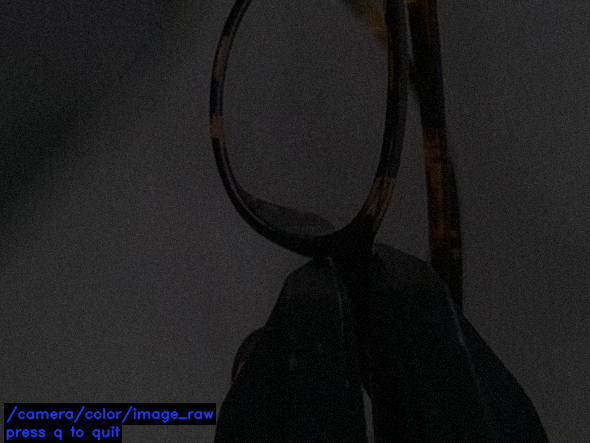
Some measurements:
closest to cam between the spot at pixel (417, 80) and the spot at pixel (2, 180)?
spot at pixel (417, 80)
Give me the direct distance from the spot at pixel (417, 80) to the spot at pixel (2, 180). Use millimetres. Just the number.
127
